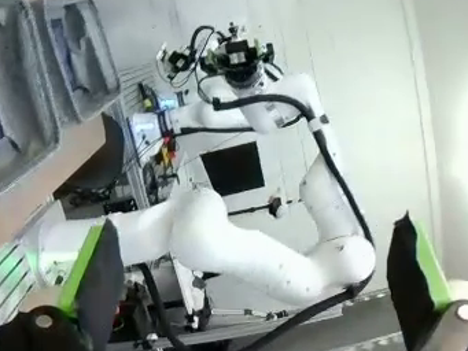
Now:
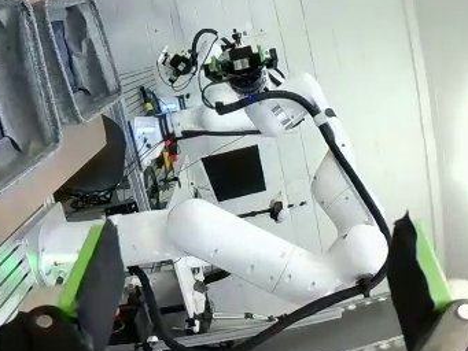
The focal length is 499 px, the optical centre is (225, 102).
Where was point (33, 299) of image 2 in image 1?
[33, 299]
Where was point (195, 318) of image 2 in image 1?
[194, 315]
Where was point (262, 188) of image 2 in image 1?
[261, 184]
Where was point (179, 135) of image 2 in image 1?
[177, 131]
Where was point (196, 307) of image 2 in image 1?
[195, 304]
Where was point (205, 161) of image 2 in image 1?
[203, 157]
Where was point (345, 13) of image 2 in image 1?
[343, 9]
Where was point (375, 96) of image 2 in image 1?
[373, 93]
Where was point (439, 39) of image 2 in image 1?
[438, 35]
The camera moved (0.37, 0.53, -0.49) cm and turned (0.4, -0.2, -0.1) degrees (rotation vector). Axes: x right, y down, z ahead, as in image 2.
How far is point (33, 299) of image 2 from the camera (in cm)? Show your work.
In image 1: (33, 299)
Lens distortion: too large to triangulate
Depth ≈ 89.0 cm
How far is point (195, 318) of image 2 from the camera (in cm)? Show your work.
In image 1: (194, 315)
Lens distortion: too large to triangulate
Depth ≈ 216.6 cm
